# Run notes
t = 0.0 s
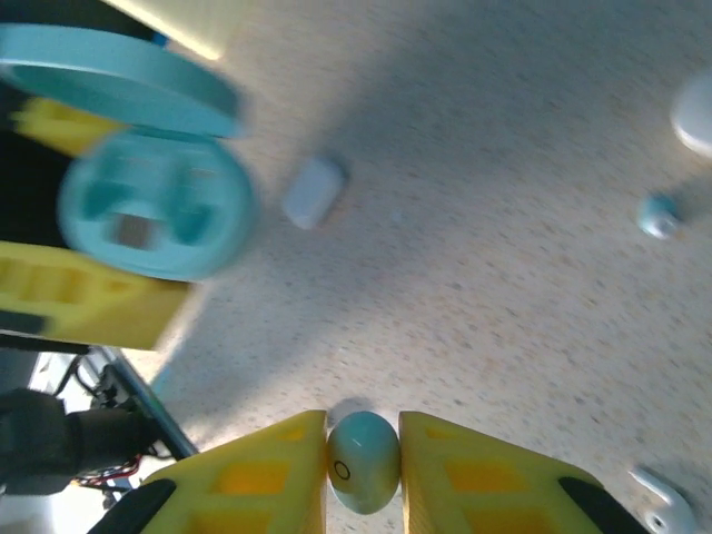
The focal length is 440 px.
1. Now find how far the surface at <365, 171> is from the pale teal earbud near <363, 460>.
I'd say 11.4 inches.
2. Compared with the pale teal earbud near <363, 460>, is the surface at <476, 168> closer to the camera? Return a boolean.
False
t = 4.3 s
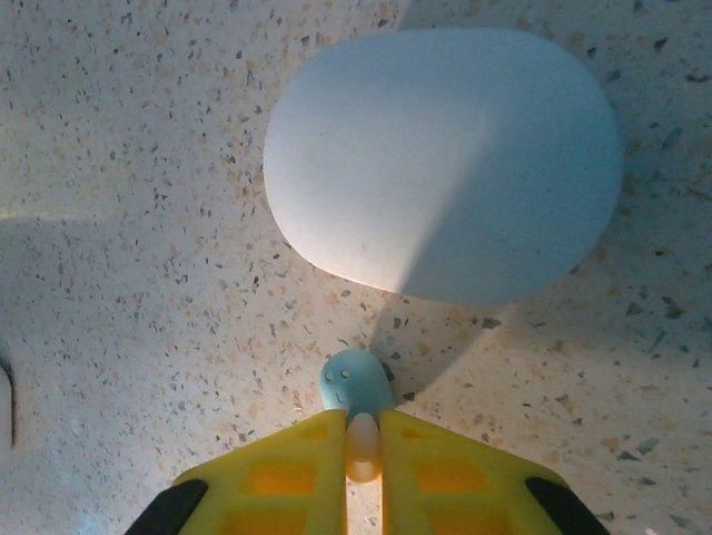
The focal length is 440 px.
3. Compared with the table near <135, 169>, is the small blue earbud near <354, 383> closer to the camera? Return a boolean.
True
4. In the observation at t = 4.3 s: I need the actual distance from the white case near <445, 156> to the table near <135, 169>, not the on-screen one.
Close to 4.8 inches.
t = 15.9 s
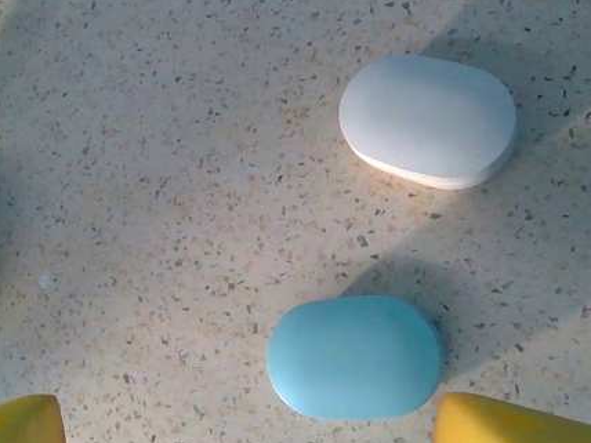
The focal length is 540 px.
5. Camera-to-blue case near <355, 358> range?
About 7.1 inches from the camera.
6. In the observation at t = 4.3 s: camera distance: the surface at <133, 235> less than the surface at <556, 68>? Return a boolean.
False
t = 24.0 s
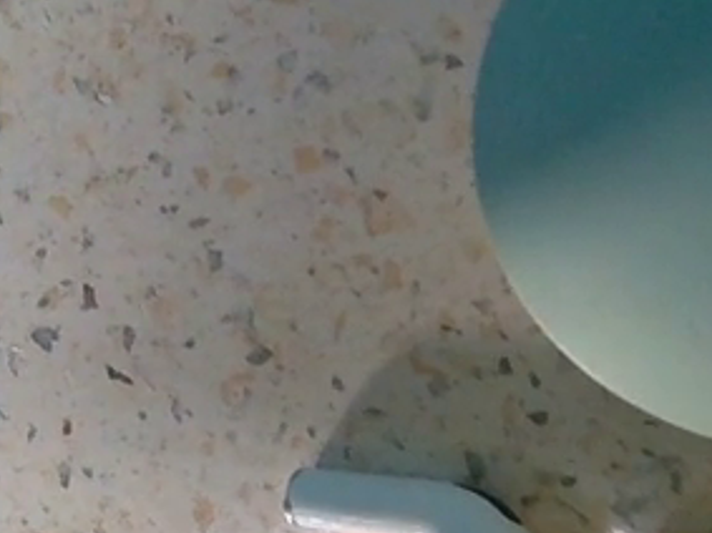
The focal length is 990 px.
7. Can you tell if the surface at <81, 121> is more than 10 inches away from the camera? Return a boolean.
False
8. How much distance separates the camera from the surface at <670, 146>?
About 2.4 inches from the camera.
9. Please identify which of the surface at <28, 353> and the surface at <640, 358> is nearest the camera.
Going with the surface at <640, 358>.
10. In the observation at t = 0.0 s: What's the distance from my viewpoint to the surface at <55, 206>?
I'd estimate 6.5 inches.
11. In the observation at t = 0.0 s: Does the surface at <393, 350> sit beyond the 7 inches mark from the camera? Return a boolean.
True
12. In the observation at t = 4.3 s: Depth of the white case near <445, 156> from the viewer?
Estimated at 2.4 inches.
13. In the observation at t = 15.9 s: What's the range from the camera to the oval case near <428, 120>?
About 7.2 inches.
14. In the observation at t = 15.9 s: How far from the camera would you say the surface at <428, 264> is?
It's about 8.0 inches away.
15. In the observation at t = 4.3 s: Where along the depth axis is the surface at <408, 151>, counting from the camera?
That's 2.5 inches.
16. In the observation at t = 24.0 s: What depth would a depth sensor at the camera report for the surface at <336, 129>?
Its depth is about 3.9 inches.
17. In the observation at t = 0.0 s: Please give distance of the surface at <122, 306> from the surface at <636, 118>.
Best guess: 10.6 inches.
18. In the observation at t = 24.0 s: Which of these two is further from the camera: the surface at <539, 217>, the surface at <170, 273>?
It's the surface at <170, 273>.
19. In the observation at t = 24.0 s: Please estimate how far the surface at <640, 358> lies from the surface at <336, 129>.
It comes to 1.7 inches.
